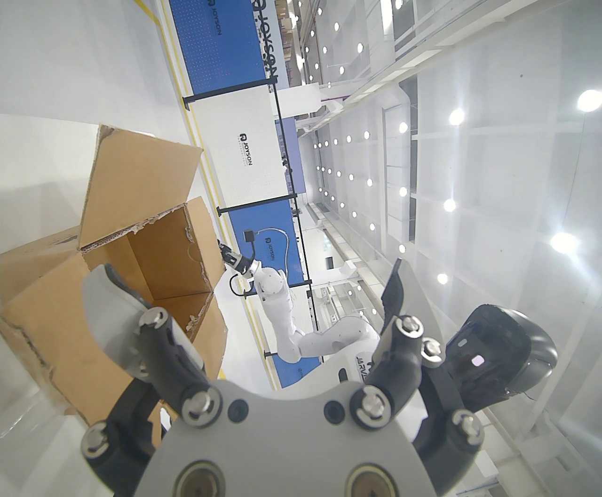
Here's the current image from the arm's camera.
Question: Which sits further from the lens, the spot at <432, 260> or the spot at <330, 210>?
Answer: spot at <330, 210>

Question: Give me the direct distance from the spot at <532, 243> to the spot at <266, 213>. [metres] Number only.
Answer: 4.89

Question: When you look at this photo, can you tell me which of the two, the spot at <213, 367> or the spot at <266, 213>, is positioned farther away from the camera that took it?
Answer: spot at <266, 213>

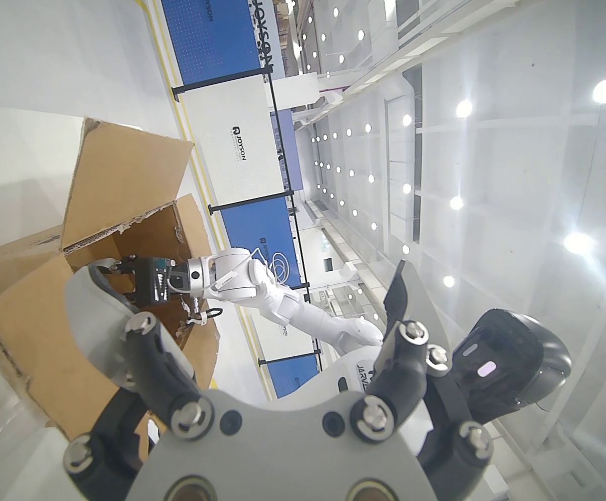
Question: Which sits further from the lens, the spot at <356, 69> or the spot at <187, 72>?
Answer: spot at <356, 69>

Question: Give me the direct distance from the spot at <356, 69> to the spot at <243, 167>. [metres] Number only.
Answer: 5.92

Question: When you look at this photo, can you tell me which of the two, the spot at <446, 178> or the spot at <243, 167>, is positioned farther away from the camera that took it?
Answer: spot at <446, 178>

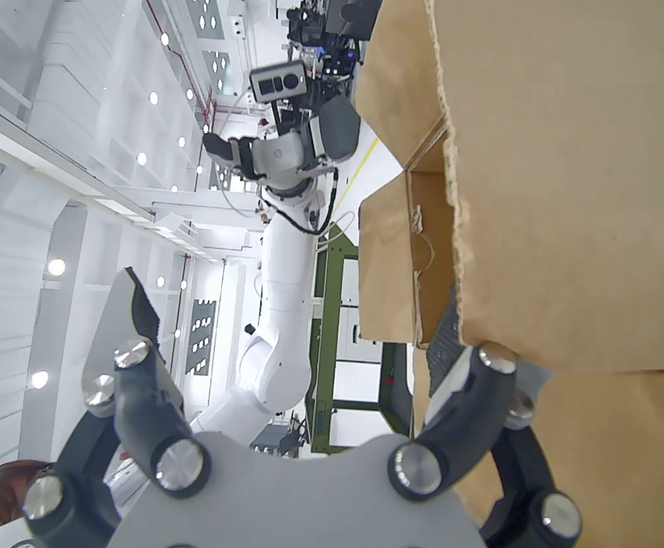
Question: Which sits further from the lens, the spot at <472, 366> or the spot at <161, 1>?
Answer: spot at <161, 1>

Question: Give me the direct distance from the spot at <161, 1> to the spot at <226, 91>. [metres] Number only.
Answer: 1.98

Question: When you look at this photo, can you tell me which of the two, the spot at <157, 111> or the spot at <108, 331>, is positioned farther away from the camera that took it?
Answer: spot at <157, 111>

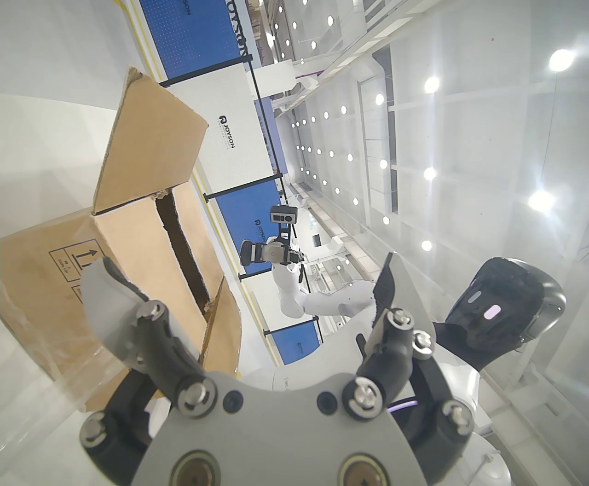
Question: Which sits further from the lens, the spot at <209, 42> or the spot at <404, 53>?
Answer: spot at <404, 53>

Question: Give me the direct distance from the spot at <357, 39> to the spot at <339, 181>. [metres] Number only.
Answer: 4.23

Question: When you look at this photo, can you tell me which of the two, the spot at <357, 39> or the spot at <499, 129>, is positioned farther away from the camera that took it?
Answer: spot at <357, 39>

